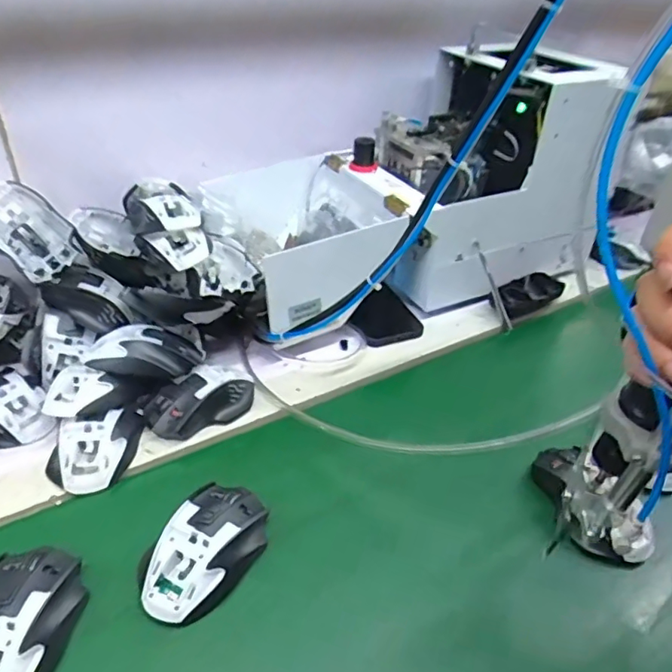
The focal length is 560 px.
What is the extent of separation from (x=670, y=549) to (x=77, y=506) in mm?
514

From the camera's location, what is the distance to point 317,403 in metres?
0.602

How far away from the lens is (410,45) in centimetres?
74.3

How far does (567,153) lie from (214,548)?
617mm

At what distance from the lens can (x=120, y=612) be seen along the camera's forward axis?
0.420 m

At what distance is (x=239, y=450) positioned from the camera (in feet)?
1.776

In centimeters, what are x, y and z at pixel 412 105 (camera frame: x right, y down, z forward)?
(11.9, -35.7, 86.3)

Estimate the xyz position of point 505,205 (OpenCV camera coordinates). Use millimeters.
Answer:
(214, -165, 700)

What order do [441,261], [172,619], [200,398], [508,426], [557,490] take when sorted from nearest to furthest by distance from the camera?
[172,619], [557,490], [200,398], [508,426], [441,261]

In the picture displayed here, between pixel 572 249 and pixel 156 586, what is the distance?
69.6 centimetres

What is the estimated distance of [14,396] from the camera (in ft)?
1.786

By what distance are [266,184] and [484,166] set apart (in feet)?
0.949

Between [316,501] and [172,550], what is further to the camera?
[316,501]

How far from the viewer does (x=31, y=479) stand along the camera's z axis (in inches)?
19.62

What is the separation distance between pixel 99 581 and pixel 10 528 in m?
0.093

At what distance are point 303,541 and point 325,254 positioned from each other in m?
0.279

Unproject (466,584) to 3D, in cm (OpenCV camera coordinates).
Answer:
(10.9, 20.8, 46.5)

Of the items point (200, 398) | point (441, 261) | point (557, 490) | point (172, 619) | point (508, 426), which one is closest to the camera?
point (172, 619)

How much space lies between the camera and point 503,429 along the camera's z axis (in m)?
0.622

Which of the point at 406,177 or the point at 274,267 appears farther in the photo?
the point at 406,177

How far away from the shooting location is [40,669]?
0.368 m

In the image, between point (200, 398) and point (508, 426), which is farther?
point (508, 426)

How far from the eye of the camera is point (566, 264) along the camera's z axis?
2.701ft
